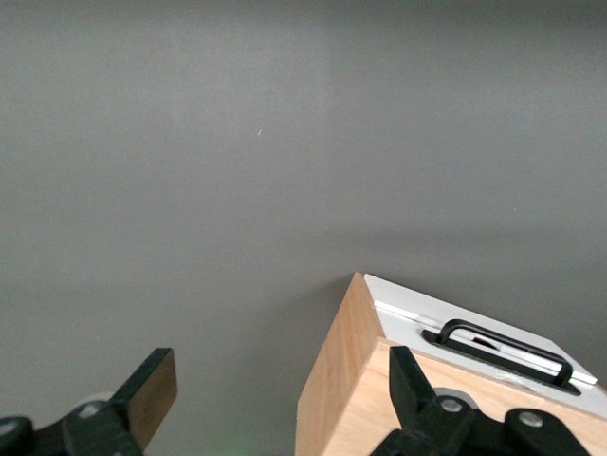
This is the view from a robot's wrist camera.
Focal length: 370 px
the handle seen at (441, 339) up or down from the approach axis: Down.
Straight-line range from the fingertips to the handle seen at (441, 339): 12.2 inches.
